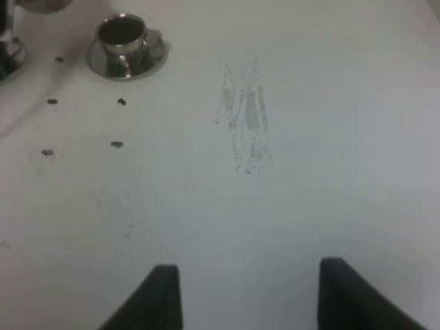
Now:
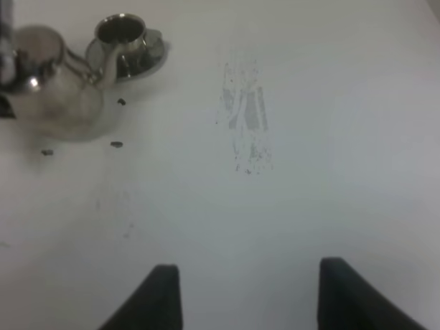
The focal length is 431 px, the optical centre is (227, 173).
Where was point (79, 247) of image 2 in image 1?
[78, 247]
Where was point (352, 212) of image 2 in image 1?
[352, 212]
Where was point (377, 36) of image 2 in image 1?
[377, 37]
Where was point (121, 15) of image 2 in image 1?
[122, 15]
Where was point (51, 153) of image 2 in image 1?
[51, 153]
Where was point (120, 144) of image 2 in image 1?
[121, 144]
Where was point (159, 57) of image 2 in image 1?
[159, 57]
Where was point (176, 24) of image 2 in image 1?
[177, 24]
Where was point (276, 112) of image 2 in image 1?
[276, 113]
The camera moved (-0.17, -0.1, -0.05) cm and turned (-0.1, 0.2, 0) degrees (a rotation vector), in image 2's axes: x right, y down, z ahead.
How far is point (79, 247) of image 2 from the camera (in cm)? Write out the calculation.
In image 1: (78, 247)
Lens distortion: small
With the camera's turn undone = (78, 247) rotated by (0.1, -0.2, 0) degrees = (76, 246)
Shift in x = 76 - 79 = -3 px, too small to triangulate
Depth by eye ~ 38.5 cm
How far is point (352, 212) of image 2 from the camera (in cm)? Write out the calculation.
In image 1: (352, 212)
Lens distortion: small
With the camera's turn undone = (352, 212) rotated by (0.1, -0.2, 0) degrees = (350, 211)
Shift in x = 350 - 352 = -2 px, too small to triangulate
Depth by eye ~ 39.6 cm
